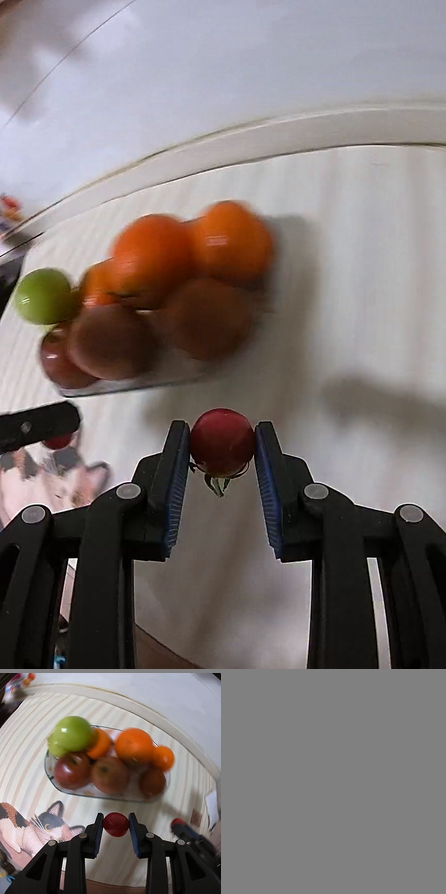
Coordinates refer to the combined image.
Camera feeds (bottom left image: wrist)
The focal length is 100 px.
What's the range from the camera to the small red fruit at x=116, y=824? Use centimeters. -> 10.7 cm
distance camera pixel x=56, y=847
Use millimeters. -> 62 mm
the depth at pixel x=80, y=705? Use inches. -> 9.9 in
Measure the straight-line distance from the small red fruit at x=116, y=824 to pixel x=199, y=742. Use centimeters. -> 39.8 cm
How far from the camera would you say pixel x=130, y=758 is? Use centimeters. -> 16.7 cm
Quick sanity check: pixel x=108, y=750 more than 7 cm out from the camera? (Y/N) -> Y
